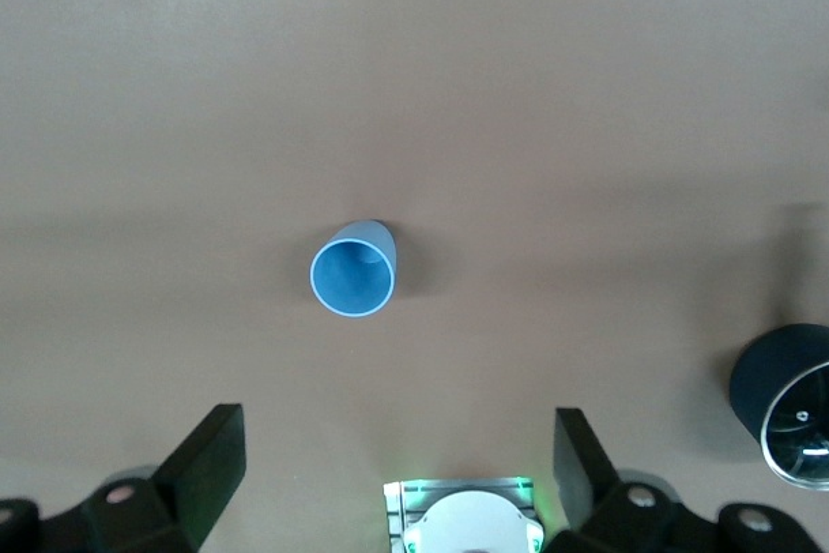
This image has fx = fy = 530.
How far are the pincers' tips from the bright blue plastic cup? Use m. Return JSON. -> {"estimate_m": 0.422}
